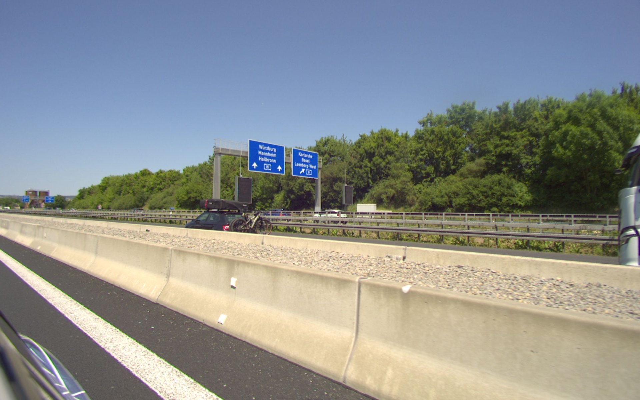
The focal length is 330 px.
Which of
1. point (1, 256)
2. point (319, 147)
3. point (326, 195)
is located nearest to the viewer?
point (1, 256)

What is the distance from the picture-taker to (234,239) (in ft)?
27.2

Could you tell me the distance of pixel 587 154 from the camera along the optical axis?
31.5m

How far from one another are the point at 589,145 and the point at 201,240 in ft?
106

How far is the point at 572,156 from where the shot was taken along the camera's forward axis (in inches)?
1113

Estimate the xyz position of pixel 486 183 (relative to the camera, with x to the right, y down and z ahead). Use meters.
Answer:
(18.35, -1.56, 35.68)

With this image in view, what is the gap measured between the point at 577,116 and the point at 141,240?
35005 mm

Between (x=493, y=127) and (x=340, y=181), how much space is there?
2096 centimetres

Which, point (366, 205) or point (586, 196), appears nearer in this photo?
point (586, 196)

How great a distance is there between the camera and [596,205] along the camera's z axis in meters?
29.3

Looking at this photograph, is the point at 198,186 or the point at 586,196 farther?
the point at 198,186

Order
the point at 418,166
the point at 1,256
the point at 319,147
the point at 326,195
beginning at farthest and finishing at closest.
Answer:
the point at 319,147 > the point at 326,195 > the point at 418,166 > the point at 1,256

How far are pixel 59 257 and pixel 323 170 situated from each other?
44.3m

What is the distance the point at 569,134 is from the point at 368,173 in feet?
79.3

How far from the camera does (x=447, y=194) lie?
3816 centimetres

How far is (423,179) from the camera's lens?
135ft

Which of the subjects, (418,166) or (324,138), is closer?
(418,166)

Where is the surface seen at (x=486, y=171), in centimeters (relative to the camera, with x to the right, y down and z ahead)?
(2004, -314, 3894)

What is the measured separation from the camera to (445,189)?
127 feet

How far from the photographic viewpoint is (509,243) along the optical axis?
1742 centimetres

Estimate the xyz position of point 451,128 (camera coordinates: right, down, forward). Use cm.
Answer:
(1650, -831, 4034)

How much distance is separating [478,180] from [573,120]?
981cm

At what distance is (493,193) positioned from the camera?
35.2 m
